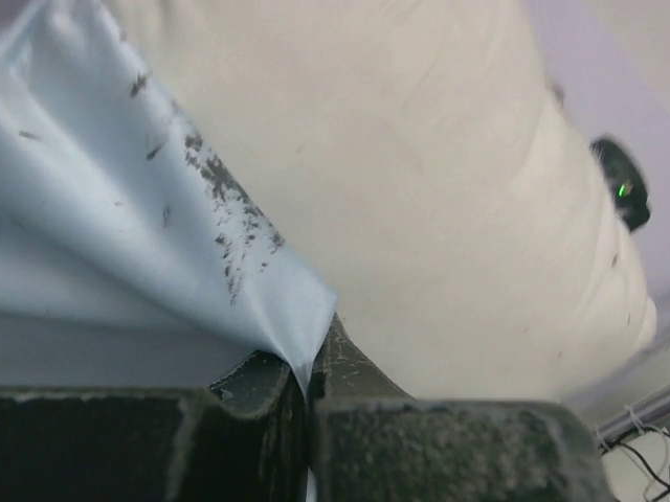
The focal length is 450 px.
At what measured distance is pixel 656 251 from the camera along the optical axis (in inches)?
26.72

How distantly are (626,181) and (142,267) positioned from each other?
318 millimetres

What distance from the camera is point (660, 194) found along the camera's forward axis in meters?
0.662

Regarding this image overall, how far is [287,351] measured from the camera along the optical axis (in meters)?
0.096

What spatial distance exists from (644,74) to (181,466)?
79.5 cm

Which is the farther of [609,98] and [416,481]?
[609,98]

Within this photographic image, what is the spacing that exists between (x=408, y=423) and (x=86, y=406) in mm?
24

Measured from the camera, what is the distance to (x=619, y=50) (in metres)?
0.630

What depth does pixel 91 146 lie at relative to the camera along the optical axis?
0.354 ft

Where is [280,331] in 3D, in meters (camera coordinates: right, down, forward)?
(-0.013, 0.018, 0.104)

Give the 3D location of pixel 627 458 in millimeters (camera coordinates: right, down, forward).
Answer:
(426, 303, 648)

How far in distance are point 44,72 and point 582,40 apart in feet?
2.359

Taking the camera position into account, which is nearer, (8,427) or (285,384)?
(8,427)

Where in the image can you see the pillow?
[418, 188]

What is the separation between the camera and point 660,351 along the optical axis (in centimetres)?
71.0

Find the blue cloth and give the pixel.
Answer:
(103, 252)

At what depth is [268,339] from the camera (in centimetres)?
10.2

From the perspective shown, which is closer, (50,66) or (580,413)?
(50,66)

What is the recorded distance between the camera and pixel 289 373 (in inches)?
3.38
